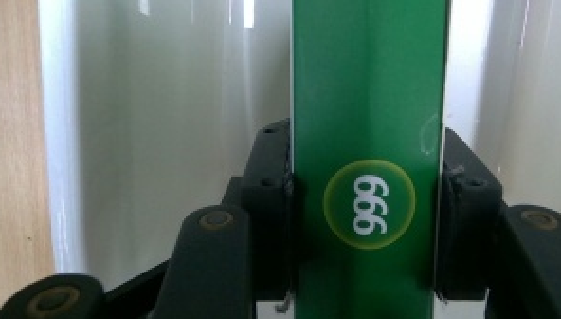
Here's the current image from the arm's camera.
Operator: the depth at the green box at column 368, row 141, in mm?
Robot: Maybe 76 mm.
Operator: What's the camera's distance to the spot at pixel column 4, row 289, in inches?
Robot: Roughly 9.8 in.
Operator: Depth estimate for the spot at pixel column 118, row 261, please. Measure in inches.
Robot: I'd say 9.5 in.
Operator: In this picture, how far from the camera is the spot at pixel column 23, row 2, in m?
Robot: It's roughly 0.209 m from the lens.
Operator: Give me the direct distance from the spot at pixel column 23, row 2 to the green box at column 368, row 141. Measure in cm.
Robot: Close to 20.8 cm.
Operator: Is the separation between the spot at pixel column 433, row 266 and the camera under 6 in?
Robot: yes
